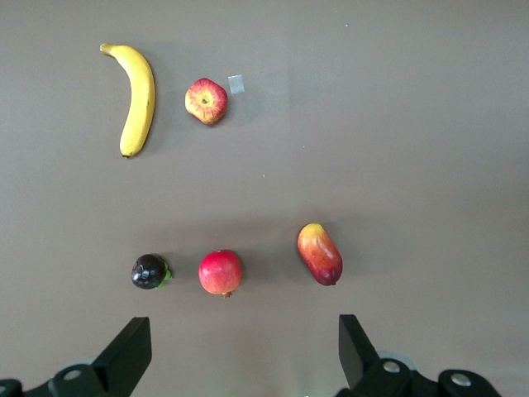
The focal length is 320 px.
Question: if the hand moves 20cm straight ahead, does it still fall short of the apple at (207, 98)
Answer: yep

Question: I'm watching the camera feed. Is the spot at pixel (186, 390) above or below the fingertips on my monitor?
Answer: below

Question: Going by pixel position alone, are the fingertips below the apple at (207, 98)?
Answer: yep

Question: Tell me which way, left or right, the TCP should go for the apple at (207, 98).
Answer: left

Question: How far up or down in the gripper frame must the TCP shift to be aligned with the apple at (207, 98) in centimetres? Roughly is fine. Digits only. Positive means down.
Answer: -20

